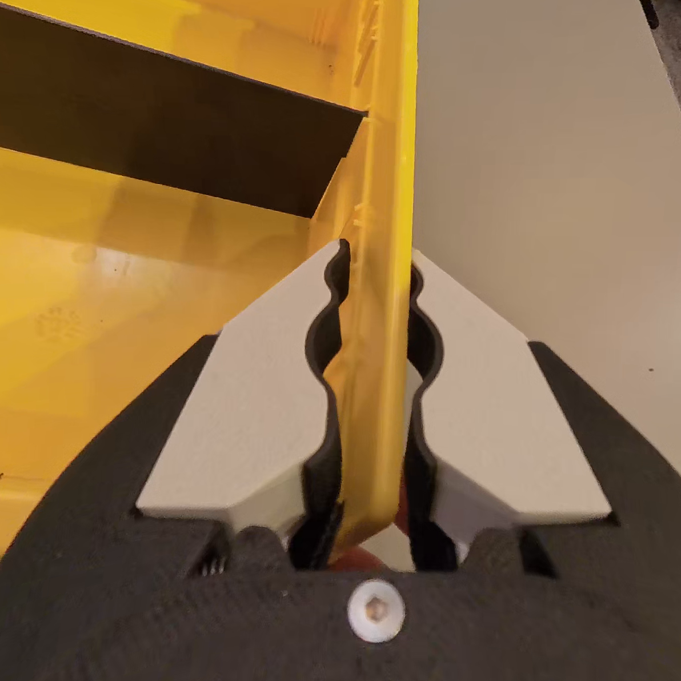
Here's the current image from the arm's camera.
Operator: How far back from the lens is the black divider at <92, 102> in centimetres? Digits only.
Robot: 17.0
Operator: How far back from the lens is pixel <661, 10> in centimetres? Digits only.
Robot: 181.1
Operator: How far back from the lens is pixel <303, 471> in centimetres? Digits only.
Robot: 7.2
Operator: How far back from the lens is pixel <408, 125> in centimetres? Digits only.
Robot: 13.3
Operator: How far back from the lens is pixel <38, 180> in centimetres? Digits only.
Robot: 19.9
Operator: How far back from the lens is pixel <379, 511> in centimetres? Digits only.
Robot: 10.2
